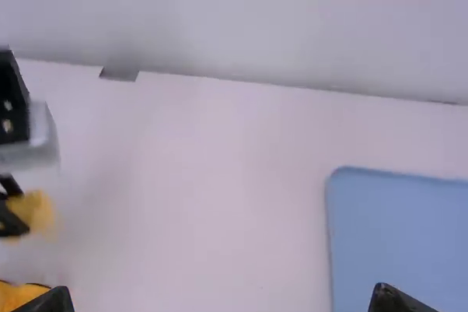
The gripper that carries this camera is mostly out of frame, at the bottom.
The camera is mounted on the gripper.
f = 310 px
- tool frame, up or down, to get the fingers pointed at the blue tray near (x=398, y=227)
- You'd move down.
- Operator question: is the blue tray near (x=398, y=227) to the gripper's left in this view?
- No
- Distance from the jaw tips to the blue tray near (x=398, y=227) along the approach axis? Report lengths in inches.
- That'd be 10.2 in.
